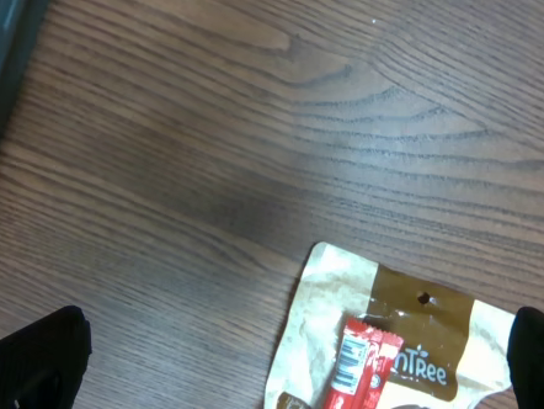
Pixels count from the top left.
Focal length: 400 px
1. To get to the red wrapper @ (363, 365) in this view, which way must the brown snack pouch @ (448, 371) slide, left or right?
left
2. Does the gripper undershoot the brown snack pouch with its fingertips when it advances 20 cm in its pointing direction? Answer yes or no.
no
